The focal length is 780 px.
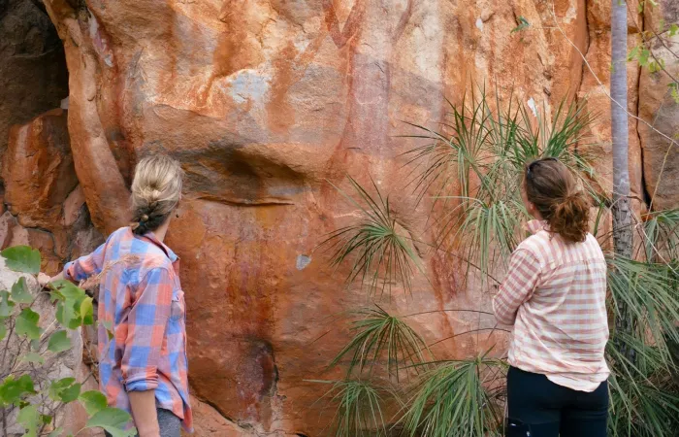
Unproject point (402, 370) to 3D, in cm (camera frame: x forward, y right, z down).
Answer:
(375, 30, 73)

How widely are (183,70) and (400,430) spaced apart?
2.03m

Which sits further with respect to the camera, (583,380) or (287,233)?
(287,233)

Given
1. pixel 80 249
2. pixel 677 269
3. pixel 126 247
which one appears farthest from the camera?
pixel 80 249

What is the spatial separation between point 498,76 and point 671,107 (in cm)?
149

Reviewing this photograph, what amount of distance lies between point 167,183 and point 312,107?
65.4 inches

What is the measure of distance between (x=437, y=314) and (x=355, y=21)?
1485 mm

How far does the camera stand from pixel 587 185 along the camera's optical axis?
11.6 ft

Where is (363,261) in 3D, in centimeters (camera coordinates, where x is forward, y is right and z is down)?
(374, 11, 21)

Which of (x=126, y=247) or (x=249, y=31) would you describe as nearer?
(x=126, y=247)

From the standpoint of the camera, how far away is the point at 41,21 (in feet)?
15.3

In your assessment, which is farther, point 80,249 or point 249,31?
point 80,249

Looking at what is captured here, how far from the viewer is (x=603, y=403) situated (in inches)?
92.7

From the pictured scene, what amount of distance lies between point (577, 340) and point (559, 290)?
0.15m

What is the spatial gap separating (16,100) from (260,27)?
1.76m

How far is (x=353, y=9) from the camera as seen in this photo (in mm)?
3816

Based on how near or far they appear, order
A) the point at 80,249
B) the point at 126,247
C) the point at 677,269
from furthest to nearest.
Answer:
the point at 80,249 > the point at 677,269 > the point at 126,247

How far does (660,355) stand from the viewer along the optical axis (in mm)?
3217

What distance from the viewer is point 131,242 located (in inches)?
83.9

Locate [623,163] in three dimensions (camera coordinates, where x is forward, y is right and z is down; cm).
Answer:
(351, 127, -25)

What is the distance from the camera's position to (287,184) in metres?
3.76

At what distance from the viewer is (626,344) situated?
10.7 ft

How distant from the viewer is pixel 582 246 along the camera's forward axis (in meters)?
2.36
